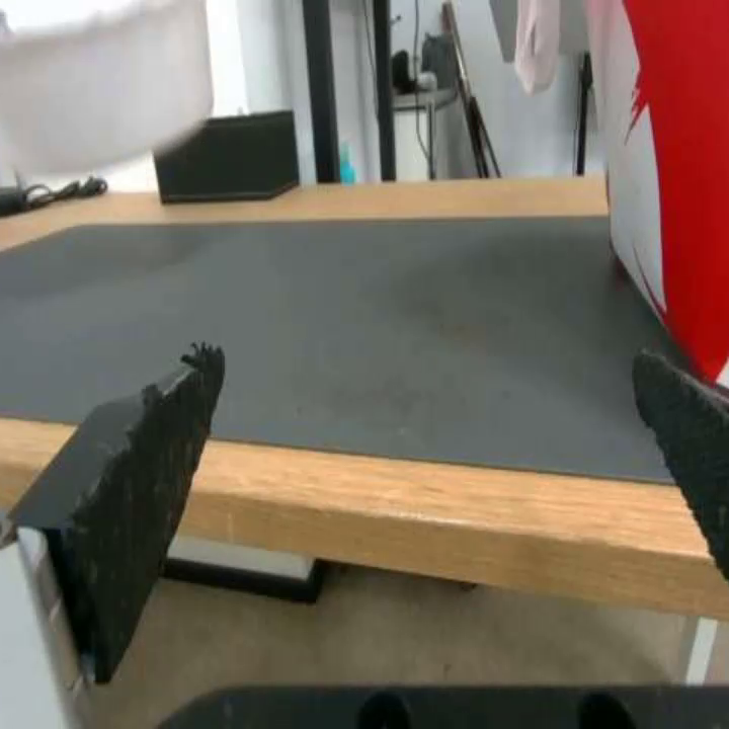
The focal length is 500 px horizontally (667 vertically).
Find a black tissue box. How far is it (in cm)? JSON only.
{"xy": [242, 158], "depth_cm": 77.1}
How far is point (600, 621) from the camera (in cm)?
109.0
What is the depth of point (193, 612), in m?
1.203
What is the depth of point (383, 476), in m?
0.248
